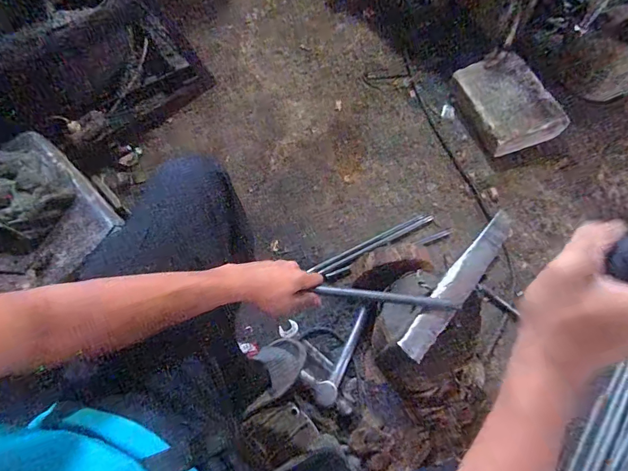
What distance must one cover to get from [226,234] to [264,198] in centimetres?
14.9

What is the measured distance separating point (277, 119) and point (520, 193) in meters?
0.731

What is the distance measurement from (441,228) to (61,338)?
0.896 m

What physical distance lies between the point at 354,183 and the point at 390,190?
10.2 cm

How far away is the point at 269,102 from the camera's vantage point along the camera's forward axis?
127.0 cm

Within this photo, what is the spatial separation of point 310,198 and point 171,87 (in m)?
0.602

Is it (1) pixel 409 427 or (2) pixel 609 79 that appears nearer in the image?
(1) pixel 409 427

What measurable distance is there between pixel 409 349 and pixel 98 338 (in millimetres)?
399

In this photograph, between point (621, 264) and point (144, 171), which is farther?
point (144, 171)

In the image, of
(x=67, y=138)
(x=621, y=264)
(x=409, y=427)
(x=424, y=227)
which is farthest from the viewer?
(x=67, y=138)

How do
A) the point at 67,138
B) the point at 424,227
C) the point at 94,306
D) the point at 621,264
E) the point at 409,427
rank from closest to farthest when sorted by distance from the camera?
the point at 621,264 < the point at 94,306 < the point at 409,427 < the point at 424,227 < the point at 67,138

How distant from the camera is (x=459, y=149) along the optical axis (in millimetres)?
1150

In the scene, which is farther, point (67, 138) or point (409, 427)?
point (67, 138)

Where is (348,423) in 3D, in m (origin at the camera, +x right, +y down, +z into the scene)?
(0.075, 0.405, 0.857)

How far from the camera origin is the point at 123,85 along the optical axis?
4.139ft

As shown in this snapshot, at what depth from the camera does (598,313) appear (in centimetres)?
24.6

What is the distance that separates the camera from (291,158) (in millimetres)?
1182

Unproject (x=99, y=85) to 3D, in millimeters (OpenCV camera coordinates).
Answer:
(-673, -471, 1253)

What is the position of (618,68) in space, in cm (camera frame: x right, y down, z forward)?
(82.3, -45.3, 107.7)

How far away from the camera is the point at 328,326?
3.122 feet

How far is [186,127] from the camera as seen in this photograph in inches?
49.04

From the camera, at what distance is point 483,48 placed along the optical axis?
3.870ft

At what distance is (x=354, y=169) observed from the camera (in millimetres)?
1154
